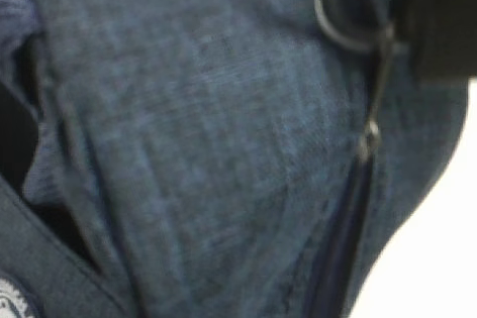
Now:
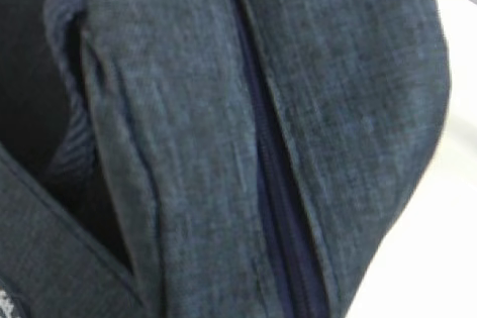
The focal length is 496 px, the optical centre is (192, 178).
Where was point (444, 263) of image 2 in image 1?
[466, 298]
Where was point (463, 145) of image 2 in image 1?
[471, 169]
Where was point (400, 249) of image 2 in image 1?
[422, 286]
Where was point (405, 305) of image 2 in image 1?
out of view
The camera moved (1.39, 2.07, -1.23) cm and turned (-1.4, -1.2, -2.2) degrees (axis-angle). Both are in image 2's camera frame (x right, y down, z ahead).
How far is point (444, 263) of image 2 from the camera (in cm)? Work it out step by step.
Same point in image 1: (466, 298)
Lens distortion: small
Corrected for the turn = (466, 298) rotated by (1.4, 1.2, 2.2) degrees = (473, 297)
Disparity in y = 297 − 263 = 34 px
Pixels from centre = 297 − 178 = 119 px
Depth = (focal length × move down − pixels from centre × move ahead) ÷ disparity = (496 × 2.07 − 119 × (-1.23)) ÷ 34 = (1026.72 − (-146.37)) ÷ 34 = 1173.09 ÷ 34 = 34.5 cm
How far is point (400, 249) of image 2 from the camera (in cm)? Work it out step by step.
Same point in image 1: (422, 286)
Lens distortion: small
Corrected for the turn = (422, 286) rotated by (1.4, 1.2, 2.2) degrees = (429, 283)
Disparity in y = 283 − 249 = 34 px
Pixels from centre = 283 − 178 = 105 px
Depth = (focal length × move down − pixels from centre × move ahead) ÷ disparity = (496 × 2.07 − 105 × (-1.23)) ÷ 34 = (1026.72 − (-129.15)) ÷ 34 = 1155.87 ÷ 34 = 34.0 cm
